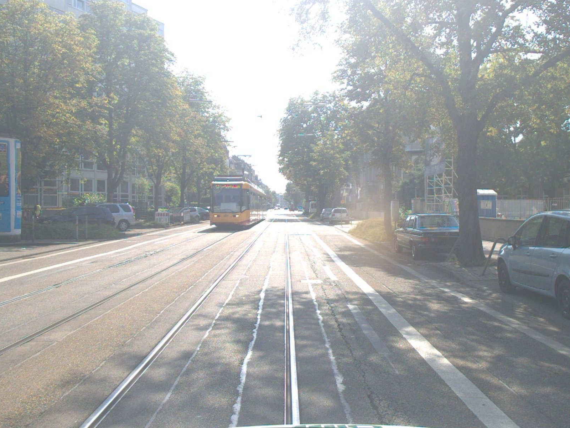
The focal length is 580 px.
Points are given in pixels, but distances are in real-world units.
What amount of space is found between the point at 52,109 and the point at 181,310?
2144cm

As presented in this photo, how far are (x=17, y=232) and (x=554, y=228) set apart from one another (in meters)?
20.3

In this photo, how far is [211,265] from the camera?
1445 cm

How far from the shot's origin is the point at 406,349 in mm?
6226

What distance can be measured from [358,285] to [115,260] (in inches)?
310

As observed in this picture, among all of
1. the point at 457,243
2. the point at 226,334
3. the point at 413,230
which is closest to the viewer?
the point at 226,334

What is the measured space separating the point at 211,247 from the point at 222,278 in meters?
8.88

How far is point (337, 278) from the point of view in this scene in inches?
479

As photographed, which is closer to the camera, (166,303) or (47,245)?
(166,303)

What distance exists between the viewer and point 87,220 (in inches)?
1027

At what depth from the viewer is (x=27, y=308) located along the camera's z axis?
847 centimetres

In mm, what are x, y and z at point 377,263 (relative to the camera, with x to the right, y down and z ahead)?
(2530, 1294, 15719)

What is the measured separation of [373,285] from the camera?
443 inches

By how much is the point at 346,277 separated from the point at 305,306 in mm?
3865

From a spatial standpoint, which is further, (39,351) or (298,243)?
(298,243)

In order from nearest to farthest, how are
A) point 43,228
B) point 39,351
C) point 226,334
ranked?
point 39,351
point 226,334
point 43,228

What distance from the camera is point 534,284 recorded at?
9777 millimetres

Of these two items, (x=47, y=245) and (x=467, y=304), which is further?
(x=47, y=245)

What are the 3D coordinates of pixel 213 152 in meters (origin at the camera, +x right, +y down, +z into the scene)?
(-8.25, -6.82, 66.90)

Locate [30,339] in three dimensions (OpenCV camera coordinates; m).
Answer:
(-2.85, 1.33, 6.56)

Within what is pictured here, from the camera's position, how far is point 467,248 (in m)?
14.9

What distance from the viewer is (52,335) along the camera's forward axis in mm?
6773

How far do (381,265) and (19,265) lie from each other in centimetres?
940
